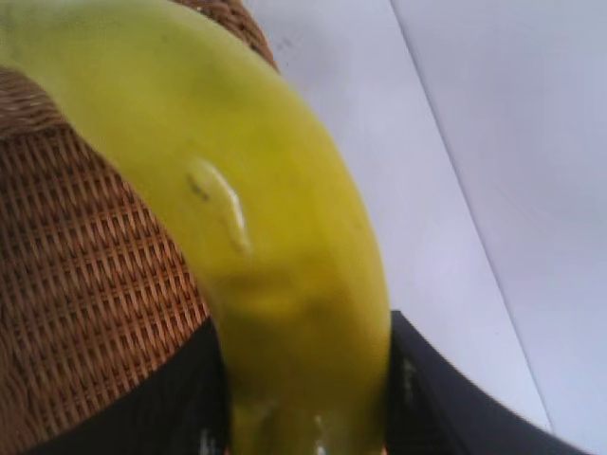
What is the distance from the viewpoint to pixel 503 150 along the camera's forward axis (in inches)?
12.93

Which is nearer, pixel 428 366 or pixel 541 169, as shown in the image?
pixel 428 366

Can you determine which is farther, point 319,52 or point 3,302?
point 319,52

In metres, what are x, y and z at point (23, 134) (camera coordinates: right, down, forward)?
(-0.144, -0.042, 0.250)

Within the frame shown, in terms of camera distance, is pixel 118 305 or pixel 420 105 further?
pixel 420 105

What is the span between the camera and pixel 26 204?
0.809ft

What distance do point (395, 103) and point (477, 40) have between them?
0.066m

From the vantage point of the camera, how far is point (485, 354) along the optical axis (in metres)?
0.358

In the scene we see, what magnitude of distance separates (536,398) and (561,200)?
0.542ft

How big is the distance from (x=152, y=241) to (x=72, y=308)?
0.167 feet

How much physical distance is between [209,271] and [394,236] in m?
0.254

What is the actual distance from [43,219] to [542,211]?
29.4cm

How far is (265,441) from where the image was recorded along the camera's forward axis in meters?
0.099

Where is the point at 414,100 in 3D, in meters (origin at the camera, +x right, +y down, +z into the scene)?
(0.080, -0.086, 0.361)

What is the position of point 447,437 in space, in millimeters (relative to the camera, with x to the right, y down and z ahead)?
(20, 31, 69)

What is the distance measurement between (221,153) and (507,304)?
0.335 m

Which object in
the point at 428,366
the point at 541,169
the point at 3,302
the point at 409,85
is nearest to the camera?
the point at 428,366

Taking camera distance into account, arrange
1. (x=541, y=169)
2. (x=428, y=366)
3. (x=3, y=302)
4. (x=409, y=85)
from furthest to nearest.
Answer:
(x=409, y=85) → (x=541, y=169) → (x=3, y=302) → (x=428, y=366)

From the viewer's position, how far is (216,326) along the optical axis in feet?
0.327

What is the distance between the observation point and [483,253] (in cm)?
37.0

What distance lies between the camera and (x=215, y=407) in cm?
9.4

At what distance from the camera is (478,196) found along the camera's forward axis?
36.2 cm

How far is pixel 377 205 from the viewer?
1.104 feet
